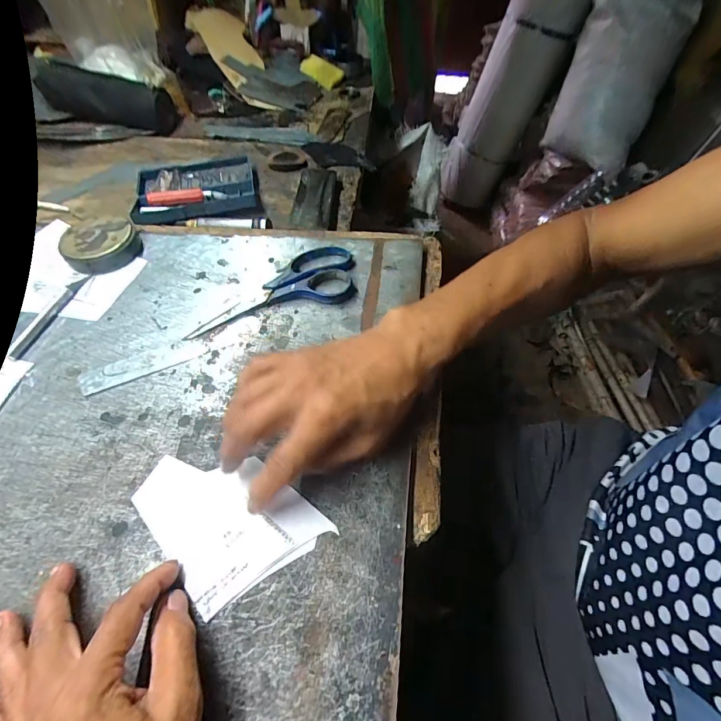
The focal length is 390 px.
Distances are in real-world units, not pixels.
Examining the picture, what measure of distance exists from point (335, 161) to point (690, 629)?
0.64 m

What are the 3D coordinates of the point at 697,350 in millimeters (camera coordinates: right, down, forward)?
(1128, -34, 1306)

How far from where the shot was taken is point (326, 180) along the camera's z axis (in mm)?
544

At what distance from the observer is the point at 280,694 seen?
220 mm

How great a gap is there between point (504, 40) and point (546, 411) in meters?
1.56

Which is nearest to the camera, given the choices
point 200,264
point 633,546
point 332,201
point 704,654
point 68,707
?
point 68,707

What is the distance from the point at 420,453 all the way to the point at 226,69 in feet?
2.75

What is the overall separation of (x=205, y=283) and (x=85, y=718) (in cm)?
34.0

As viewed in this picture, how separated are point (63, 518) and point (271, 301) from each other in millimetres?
236

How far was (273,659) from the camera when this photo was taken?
0.753ft

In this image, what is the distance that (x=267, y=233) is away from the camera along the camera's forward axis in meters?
0.46

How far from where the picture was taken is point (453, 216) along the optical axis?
81.36 inches

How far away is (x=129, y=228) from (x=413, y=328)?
35.4 cm

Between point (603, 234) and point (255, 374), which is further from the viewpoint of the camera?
point (603, 234)

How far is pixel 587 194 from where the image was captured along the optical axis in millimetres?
1386

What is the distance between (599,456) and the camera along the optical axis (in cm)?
44.8

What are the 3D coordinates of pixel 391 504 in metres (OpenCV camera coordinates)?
(0.022, 0.102, 0.275)

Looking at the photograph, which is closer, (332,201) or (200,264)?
(200,264)

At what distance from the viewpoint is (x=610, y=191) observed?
1384 mm

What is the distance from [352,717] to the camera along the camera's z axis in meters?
0.21

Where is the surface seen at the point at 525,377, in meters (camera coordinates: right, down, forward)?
(0.615, 0.062, 1.456)

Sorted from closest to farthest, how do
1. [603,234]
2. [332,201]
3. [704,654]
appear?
[704,654]
[603,234]
[332,201]
